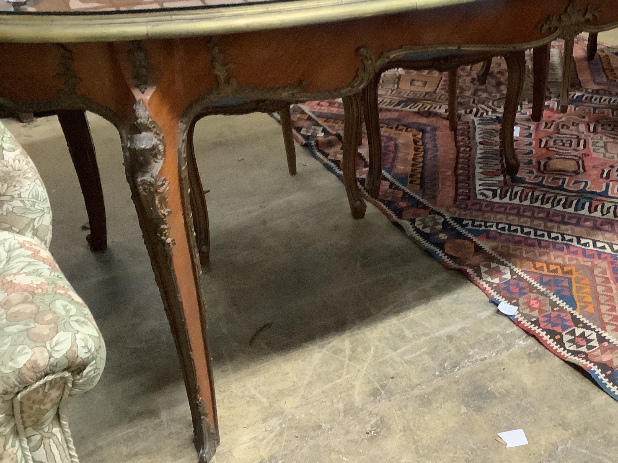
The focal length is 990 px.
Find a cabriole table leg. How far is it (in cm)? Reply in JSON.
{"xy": [173, 253], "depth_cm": 179.0}
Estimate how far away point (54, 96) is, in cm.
171.4
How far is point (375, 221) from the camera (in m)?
2.703
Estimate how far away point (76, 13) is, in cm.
159.7
